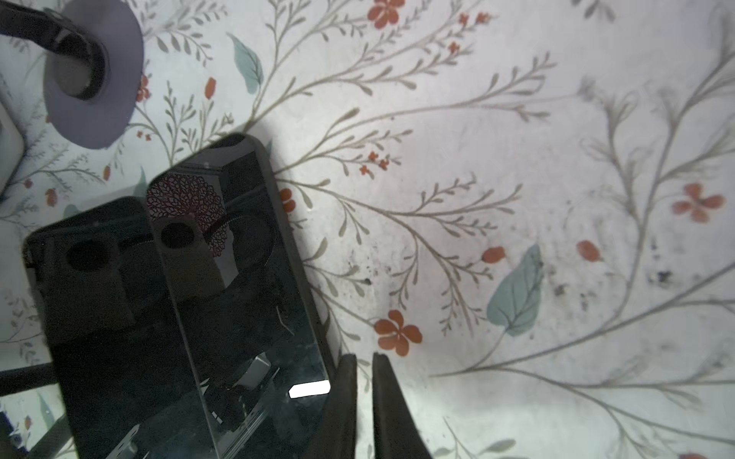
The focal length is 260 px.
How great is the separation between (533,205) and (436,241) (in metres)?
0.04

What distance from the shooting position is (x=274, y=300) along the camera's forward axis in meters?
0.11

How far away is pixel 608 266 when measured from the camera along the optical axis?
8.9 cm

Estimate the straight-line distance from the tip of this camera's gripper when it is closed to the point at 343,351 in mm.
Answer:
23

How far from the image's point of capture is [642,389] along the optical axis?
88 millimetres

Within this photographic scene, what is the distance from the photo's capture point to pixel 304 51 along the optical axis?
11.7cm

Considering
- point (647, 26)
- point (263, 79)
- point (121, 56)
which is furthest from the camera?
point (121, 56)

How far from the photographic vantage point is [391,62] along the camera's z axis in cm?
10.7

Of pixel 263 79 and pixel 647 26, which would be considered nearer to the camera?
pixel 647 26

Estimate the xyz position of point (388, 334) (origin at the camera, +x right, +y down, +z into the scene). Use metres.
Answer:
(0.010, 0.045, 0.110)

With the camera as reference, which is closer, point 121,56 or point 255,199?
point 255,199

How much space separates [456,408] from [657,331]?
0.07 metres

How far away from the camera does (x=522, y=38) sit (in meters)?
0.09

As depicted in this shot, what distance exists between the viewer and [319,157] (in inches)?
4.57

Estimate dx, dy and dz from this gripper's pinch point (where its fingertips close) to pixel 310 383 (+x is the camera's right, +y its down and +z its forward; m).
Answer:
(-0.023, 0.015, 0.017)

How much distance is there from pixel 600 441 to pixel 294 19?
0.655 ft

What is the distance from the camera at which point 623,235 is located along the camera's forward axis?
0.288ft

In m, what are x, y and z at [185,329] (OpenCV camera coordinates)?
(-0.089, 0.050, 0.127)

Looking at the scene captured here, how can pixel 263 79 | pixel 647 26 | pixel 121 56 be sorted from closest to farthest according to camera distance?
pixel 647 26 < pixel 263 79 < pixel 121 56

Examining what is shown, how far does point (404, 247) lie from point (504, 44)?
0.08 metres

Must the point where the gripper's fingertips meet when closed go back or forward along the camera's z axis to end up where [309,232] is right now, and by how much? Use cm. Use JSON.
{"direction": "forward", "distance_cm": 2.4}

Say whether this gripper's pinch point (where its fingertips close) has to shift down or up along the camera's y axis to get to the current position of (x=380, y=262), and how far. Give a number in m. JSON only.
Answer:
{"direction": "up", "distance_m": 0.034}

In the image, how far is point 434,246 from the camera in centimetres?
10.4

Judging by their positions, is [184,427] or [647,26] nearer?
[647,26]

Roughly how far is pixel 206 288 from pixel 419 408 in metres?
0.11

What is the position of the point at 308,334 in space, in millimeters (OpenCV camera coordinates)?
(-24, 45, 110)

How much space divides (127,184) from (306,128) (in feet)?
0.38
